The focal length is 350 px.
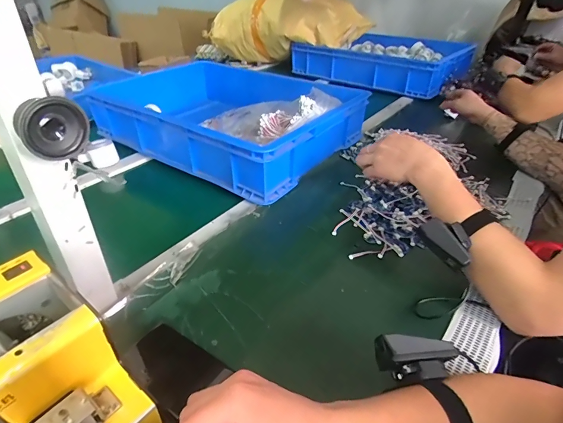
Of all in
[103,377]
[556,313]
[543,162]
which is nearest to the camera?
[103,377]

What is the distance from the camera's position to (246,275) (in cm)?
51.6

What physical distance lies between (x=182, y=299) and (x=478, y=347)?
386mm

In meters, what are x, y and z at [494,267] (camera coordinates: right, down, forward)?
(0.266, 0.070, 0.442)

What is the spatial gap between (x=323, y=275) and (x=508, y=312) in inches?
9.33

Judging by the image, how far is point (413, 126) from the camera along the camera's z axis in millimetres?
1162

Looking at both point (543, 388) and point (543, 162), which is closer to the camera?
point (543, 388)

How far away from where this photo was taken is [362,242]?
1.935 ft

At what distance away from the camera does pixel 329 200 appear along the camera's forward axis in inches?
27.03

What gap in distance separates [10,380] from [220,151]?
475 millimetres

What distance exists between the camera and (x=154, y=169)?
2.758 ft

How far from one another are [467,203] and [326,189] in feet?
0.945

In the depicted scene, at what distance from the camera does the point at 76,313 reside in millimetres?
279

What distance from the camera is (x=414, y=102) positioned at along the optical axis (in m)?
1.189

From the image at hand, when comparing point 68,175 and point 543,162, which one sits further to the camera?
point 543,162

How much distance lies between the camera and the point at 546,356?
1.725 feet

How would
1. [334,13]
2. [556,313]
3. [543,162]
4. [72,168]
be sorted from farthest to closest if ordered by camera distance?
[334,13] > [543,162] > [556,313] > [72,168]

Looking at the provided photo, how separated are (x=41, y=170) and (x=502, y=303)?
0.545 m

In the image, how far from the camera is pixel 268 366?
0.404 meters

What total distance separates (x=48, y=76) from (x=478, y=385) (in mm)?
1454

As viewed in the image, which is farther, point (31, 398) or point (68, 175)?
point (68, 175)

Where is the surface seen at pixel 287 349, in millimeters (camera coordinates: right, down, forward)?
(7, 166, 421)

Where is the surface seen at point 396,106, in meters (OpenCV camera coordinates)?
(0.362, -0.331, 1.105)
